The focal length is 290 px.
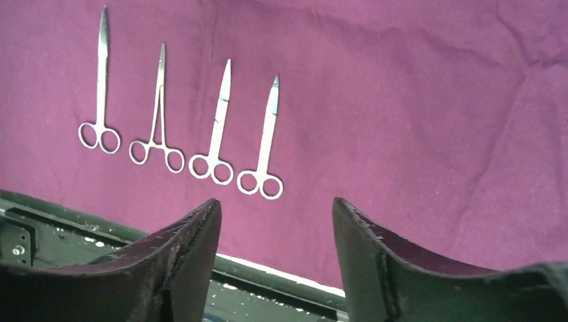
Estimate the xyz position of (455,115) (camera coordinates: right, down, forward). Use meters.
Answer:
(0.165, -0.045, 0.276)

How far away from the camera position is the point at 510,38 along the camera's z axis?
25.1cm

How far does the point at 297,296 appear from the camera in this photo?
1.214 feet

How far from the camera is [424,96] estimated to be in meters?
0.276

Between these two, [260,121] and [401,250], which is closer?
[401,250]

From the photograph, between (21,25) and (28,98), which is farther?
(28,98)

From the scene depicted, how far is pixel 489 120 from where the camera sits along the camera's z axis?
27.2 cm

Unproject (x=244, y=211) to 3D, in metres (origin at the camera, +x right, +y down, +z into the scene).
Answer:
(-0.046, 0.057, 0.341)

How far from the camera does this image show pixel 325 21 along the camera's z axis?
27.1cm

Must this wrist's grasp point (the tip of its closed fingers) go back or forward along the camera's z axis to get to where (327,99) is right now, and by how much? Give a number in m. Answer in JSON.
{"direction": "forward", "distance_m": 0.142}

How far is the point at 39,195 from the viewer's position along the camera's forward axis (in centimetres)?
38.1

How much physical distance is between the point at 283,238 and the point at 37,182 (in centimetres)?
33.0

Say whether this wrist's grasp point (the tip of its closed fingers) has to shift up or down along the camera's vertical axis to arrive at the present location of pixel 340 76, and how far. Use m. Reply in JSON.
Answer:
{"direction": "up", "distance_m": 0.105}

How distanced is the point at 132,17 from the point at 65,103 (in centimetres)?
13.6

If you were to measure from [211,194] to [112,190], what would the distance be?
0.429 ft

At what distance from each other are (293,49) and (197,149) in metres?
0.151

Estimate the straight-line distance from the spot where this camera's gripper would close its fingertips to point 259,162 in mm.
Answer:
175

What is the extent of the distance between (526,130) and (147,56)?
38.5cm

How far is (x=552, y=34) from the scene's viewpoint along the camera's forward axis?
24.6 cm

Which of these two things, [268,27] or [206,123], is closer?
[268,27]

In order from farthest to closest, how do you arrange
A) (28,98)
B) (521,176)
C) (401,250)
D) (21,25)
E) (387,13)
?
(28,98), (21,25), (521,176), (387,13), (401,250)

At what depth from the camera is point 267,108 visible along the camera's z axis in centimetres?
30.3

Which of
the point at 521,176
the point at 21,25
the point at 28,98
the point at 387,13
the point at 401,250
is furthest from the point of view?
the point at 28,98

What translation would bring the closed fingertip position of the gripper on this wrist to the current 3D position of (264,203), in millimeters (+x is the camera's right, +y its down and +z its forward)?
(-18, 26, 185)

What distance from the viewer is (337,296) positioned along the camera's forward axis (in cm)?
36.0

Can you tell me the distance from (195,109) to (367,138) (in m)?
0.185

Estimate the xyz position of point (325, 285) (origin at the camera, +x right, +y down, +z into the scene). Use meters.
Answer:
(0.051, 0.149, 0.351)
